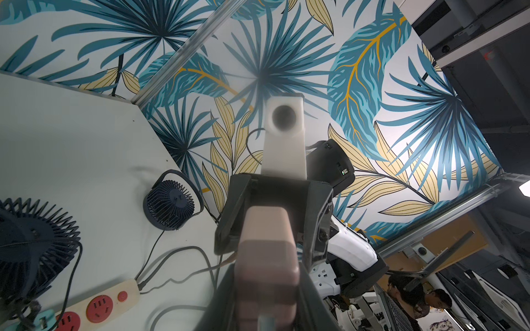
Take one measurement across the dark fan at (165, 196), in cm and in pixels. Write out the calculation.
True size ≈ 13.5 cm
Edge pixels: (155, 182), (185, 221)
Size in pixels = √((185 - 155)² + (221 - 182)²) = 49 px
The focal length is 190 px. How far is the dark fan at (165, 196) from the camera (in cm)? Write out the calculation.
Distance from the camera = focal length · true size / size in pixels = 190 · 13.5 / 49 = 52.3 cm
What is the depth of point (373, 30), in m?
0.62
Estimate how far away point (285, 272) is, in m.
0.07
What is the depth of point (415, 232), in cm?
68.0
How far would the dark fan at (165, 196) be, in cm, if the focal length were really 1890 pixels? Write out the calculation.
Distance from the camera = focal length · true size / size in pixels = 1890 · 13.5 / 49 = 520.7 cm
